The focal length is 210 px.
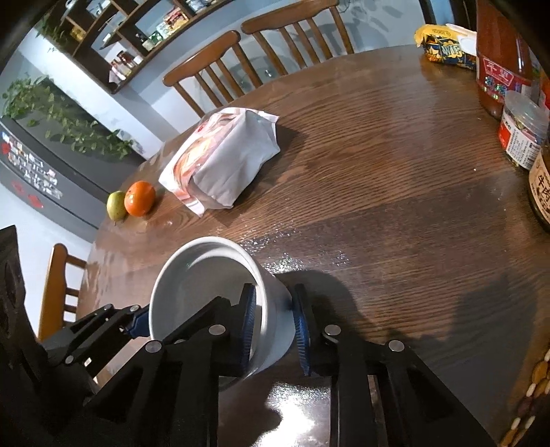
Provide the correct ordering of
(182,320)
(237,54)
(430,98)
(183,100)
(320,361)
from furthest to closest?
(183,100)
(237,54)
(430,98)
(182,320)
(320,361)

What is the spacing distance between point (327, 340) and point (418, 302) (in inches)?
2.90

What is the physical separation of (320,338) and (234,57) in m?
1.186

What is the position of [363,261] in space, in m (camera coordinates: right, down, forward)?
(0.060, 0.017, 0.132)

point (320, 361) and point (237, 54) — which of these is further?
point (237, 54)

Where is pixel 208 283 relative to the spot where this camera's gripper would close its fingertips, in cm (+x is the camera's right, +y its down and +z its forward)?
(-4.4, -0.5, 0.5)

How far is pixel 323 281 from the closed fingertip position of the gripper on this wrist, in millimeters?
35

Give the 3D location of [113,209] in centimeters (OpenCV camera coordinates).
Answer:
(-33.6, -5.6, 35.2)

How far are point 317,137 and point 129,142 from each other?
1.371m

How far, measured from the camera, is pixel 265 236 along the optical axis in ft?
0.588

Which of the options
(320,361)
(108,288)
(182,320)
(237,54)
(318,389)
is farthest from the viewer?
(237,54)

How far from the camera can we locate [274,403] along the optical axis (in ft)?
0.375

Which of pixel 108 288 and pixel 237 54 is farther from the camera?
pixel 237 54

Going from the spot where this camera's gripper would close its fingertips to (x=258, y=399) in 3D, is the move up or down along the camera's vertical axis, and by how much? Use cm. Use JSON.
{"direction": "down", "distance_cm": 8.1}

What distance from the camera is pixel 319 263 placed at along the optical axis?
5.76 inches

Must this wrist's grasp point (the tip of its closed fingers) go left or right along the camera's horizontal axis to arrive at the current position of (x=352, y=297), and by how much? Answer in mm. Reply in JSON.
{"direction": "right", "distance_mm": 50}

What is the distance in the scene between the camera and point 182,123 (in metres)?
1.182

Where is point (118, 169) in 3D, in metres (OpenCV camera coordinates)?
(-0.990, -0.432, 1.051)

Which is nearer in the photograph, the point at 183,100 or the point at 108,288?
the point at 108,288

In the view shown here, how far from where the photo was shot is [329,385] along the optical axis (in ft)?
0.348

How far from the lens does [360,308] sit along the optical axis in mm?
120

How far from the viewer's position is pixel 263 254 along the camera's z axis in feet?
0.564

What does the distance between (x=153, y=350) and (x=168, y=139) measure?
144.3 cm

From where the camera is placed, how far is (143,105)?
38.04 inches

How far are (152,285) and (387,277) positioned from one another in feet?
0.829

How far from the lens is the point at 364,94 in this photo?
0.200 meters

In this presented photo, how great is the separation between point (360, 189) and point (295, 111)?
0.521 feet
